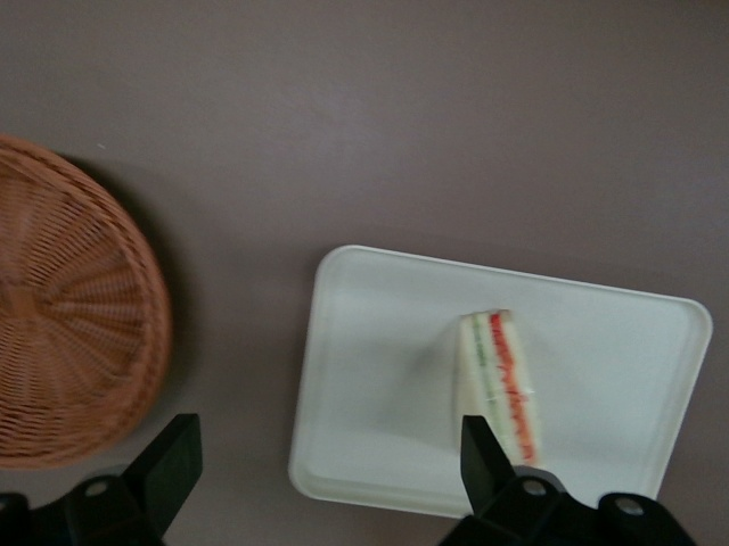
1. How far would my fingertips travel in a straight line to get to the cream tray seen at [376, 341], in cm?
That's about 26.3 centimeters.
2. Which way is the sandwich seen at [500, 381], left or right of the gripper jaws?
I'd say right.
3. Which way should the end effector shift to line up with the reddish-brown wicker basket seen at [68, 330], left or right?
For the reddish-brown wicker basket seen at [68, 330], it's left.
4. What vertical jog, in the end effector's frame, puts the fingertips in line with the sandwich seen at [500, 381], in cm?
The up/down offset of the sandwich seen at [500, 381] from the tool axis, in gripper coordinates, is 7.3 centimeters down.
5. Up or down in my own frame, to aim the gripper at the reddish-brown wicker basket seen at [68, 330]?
In gripper coordinates, pointing straight at the reddish-brown wicker basket seen at [68, 330] requires the gripper to move down.
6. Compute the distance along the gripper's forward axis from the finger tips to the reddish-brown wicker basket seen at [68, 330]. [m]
I'd say 0.245 meters.
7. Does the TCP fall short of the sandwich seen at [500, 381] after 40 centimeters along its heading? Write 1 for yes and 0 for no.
0
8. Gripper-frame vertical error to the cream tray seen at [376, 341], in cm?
For the arm to point straight at the cream tray seen at [376, 341], its up/down shift in gripper coordinates is 5.1 centimeters down.
